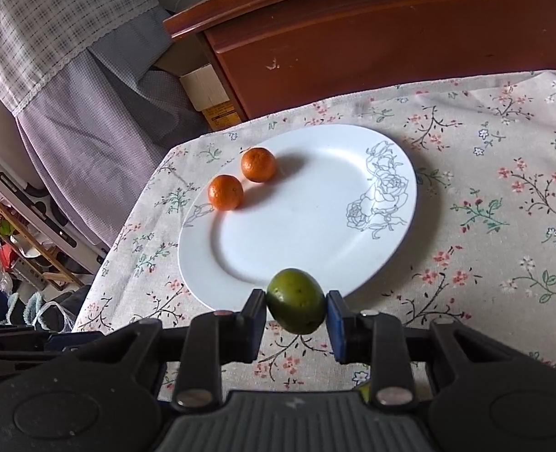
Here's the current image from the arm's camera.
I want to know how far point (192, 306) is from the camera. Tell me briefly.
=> From the lens, point (192, 306) is about 26.3cm away.
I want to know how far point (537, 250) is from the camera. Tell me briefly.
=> From the lens, point (537, 250) is about 17.3cm away.
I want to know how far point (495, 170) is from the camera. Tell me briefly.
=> From the lens, point (495, 170) is about 22.8cm away.
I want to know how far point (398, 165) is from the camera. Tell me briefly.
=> From the lens, point (398, 165) is about 25.2cm away.
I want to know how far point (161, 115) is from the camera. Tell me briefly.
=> From the lens, point (161, 115) is about 55.3cm away.
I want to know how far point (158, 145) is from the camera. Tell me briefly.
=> From the lens, point (158, 145) is about 57.3cm away.
